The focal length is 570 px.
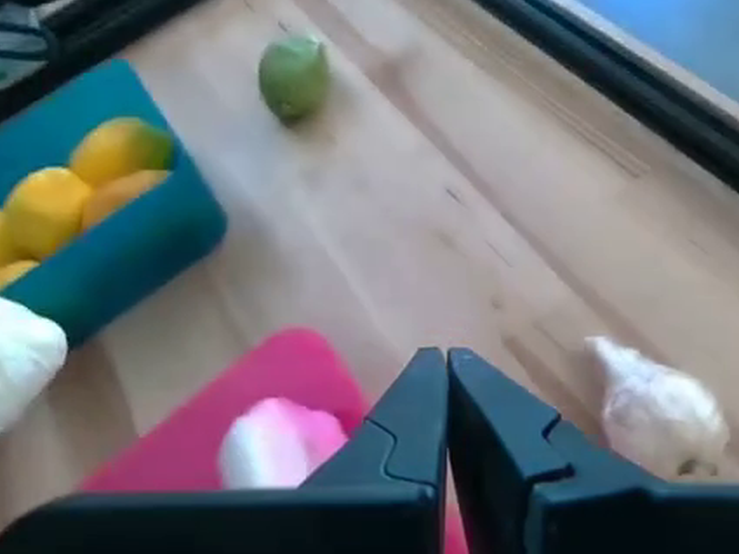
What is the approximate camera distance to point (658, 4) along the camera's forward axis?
1502 mm

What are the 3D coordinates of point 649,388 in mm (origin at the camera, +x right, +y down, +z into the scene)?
(106, 42, 207)

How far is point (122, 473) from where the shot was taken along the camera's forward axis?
0.236m

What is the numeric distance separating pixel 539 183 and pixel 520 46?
0.111 m

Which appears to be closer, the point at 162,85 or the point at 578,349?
the point at 578,349

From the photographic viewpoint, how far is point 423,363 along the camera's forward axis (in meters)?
0.096

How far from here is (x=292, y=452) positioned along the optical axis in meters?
0.223

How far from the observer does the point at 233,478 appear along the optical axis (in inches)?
8.58

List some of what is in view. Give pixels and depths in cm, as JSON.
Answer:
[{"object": "loose bulb", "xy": [659, 407], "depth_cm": 20.0}, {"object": "green fruit", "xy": [292, 77], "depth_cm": 35.6}, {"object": "blue bin", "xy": [131, 247], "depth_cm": 30.8}]

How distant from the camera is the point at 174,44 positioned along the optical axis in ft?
1.544

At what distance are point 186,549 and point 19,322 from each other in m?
0.124

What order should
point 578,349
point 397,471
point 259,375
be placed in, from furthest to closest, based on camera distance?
point 578,349, point 259,375, point 397,471

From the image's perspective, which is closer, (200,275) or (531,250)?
(531,250)

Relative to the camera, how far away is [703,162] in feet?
0.914

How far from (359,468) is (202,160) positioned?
361 millimetres

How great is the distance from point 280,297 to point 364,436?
0.826 ft

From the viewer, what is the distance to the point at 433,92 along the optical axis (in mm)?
360

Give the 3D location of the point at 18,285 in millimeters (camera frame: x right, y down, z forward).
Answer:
(-173, 4, 287)
